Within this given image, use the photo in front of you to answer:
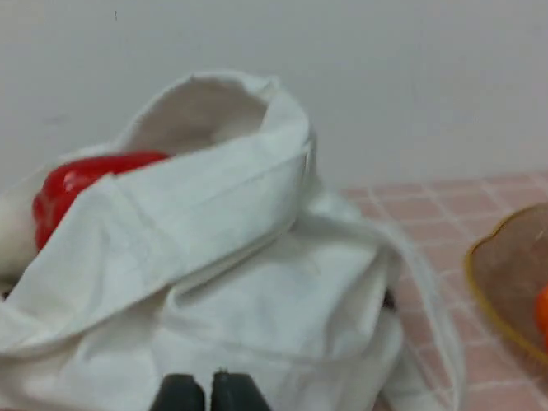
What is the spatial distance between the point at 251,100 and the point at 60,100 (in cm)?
22.8

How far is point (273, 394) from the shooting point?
0.294 m

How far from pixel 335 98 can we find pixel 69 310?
36.2cm

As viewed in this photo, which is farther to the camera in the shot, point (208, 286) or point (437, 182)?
point (437, 182)

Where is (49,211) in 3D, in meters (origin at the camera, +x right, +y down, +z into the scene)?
(-0.100, 0.002, 0.324)

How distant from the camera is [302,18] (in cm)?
55.9

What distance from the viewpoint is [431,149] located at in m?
0.649

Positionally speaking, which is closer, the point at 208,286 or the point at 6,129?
the point at 208,286

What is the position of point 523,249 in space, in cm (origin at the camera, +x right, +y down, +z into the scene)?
(16.0, 2.9, 50.2)

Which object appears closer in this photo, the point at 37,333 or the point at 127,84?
the point at 37,333

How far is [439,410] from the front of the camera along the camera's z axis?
0.382 m

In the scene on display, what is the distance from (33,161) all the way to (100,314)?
0.309 meters

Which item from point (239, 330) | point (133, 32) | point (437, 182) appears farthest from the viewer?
point (437, 182)

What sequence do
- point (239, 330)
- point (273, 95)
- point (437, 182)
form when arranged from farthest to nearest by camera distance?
point (437, 182), point (273, 95), point (239, 330)

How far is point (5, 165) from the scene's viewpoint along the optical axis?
0.544 m

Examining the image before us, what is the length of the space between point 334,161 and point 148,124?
26.1 centimetres

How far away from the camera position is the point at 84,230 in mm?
292

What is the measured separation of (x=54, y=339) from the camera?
277 millimetres

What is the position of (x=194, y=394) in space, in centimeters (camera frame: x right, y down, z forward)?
(-1.1, 2.7, 10.3)

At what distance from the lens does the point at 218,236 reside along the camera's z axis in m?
0.291

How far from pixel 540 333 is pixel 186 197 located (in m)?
0.241

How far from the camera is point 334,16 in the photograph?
565 millimetres

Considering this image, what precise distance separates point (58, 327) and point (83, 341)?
12mm
